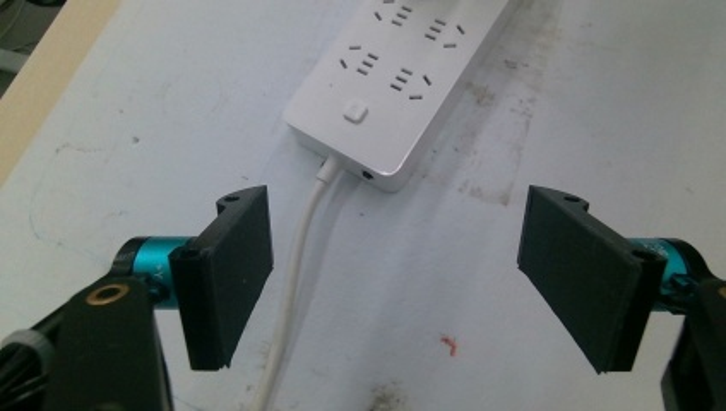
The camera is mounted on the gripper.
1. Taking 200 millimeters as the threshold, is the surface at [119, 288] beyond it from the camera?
No
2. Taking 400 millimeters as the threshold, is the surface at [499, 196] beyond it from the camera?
No
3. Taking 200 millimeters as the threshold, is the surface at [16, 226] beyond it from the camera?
Yes
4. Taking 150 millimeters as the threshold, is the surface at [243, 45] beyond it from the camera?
Yes
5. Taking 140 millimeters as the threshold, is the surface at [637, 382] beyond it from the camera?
Yes
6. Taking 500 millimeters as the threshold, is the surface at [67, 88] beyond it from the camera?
No
